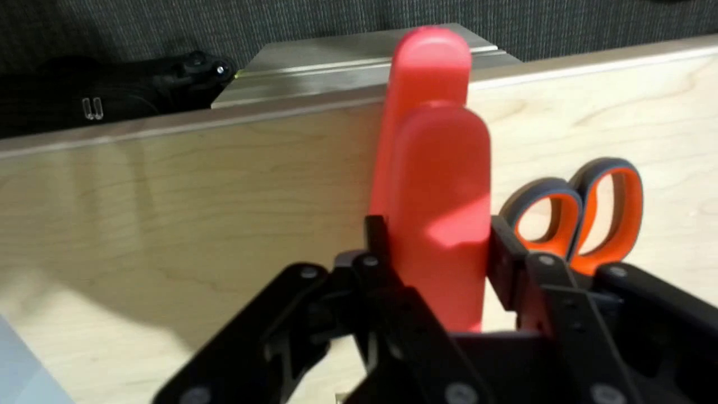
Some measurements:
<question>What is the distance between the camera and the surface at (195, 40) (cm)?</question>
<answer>around 89.2 cm</answer>
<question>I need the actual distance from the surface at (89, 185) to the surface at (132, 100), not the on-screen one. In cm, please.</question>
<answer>around 58.0 cm</answer>
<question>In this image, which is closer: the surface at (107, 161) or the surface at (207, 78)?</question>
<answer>the surface at (107, 161)</answer>
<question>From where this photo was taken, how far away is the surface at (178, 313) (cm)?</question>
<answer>around 25.8 cm</answer>
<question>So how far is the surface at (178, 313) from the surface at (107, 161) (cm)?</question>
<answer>around 10.6 cm</answer>
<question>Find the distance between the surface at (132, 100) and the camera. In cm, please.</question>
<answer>around 70.3 cm</answer>
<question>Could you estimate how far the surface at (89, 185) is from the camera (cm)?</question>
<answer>around 20.9 cm</answer>
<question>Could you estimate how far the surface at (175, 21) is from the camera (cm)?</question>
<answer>around 87.4 cm</answer>
